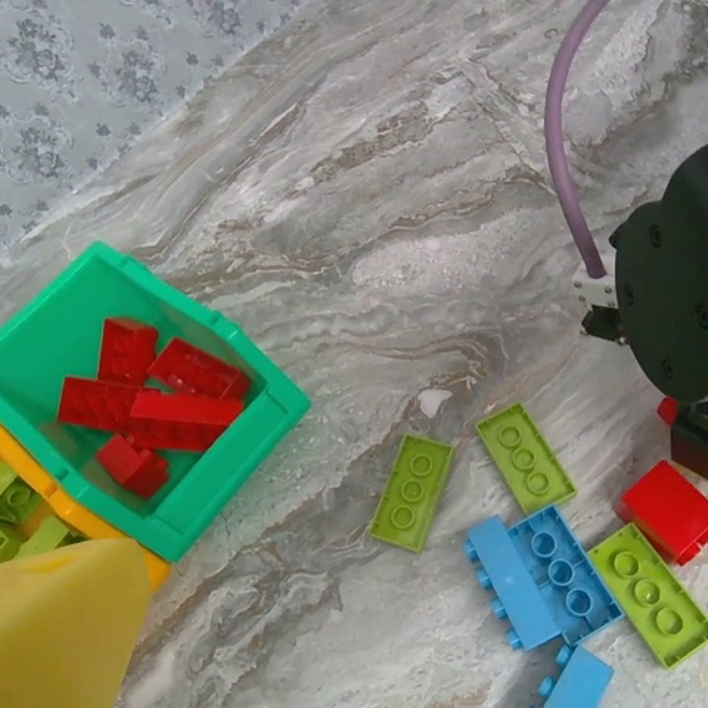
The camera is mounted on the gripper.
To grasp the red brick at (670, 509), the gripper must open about 4.4cm.
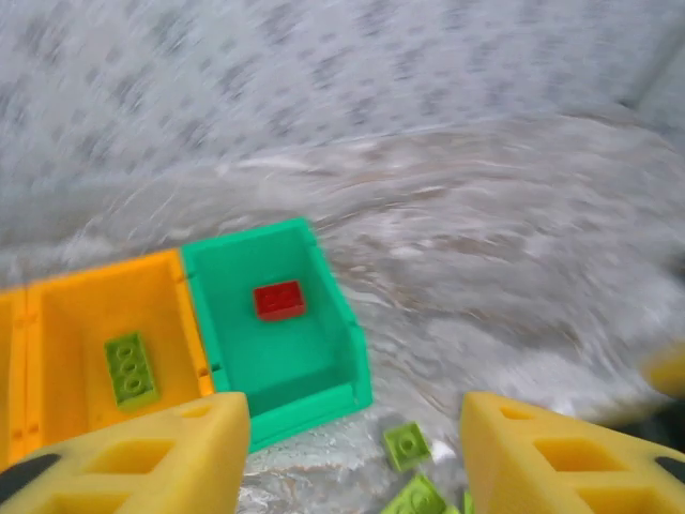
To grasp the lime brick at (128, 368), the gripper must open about 3.6cm.
